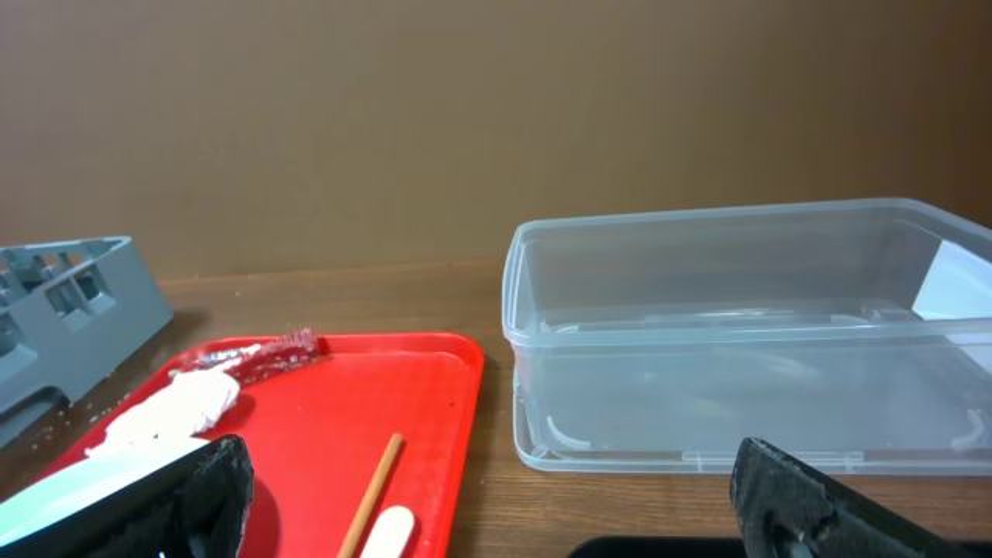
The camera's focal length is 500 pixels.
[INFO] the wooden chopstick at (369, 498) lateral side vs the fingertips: left
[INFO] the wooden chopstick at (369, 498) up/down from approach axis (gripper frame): down 18.1 centimetres
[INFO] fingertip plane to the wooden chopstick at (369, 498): 15.2 centimetres
